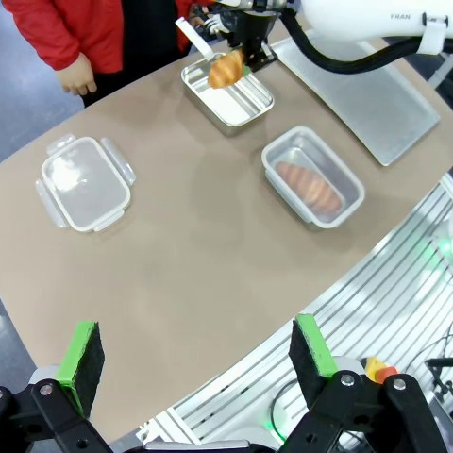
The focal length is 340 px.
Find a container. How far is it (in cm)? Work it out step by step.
Location: (301, 148)
Edge pixels: (276, 139), (347, 217)
Size in pixels = sqrt((347 - 276)**2 + (217 - 139)**2) = 105 px
Real size ~ 19.4 cm
Distance from the camera = focal length * real size / size in pixels = 340 * 19.4 / 105 = 62.8 cm
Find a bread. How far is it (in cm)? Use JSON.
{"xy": [226, 71], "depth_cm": 55.0}
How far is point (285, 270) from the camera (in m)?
0.602
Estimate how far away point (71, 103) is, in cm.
175.9
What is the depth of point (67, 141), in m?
0.666
